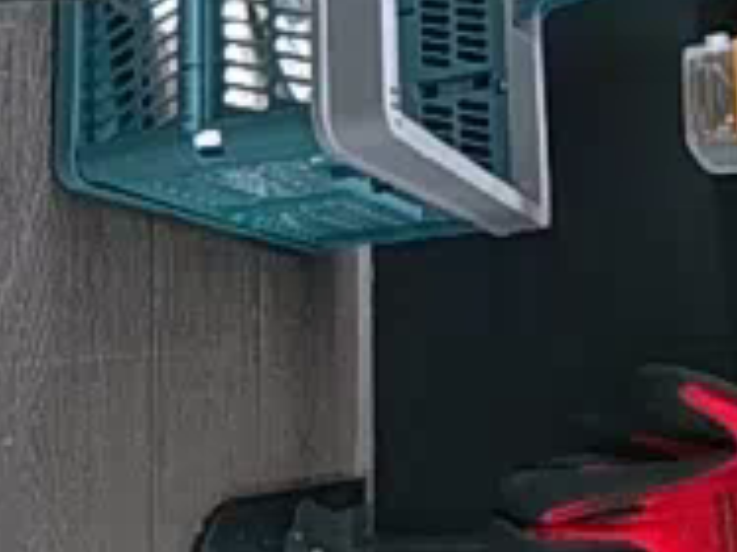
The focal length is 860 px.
distance camera the red gloves at x=695, y=530
Use m. Answer in a sentence.
The red gloves at x=695, y=530 is at a depth of 0.343 m.
How far does the red gloves at x=695, y=530 sit from point x=573, y=5? Use m. Answer in a sentence.
The vector from point x=573, y=5 to the red gloves at x=695, y=530 has a length of 0.341 m.
Who's farther from the camera here, point x=195, y=506 or point x=573, y=5? Answer in a sentence.
Out of point x=195, y=506 and point x=573, y=5, the one further from the camera is point x=573, y=5.
I want to know how far point x=195, y=506 is from point x=344, y=25. Use m. Answer in a sentence.
The estimated distance from point x=344, y=25 to point x=195, y=506 is 0.254 m.
Please give distance of point x=664, y=203 from point x=585, y=175. Use m. Answer in a sentence.
Measured point to point, point x=664, y=203 and point x=585, y=175 are 0.053 m apart.
Determine whether point x=344, y=25 or point x=616, y=104 is closer to the camera. Answer in a sentence.
Of point x=344, y=25 and point x=616, y=104, the lower depth value goes to point x=344, y=25.
depth of point x=664, y=203
Use m. Answer in a sentence.
Seen from the camera, point x=664, y=203 lies at a depth of 0.493 m.
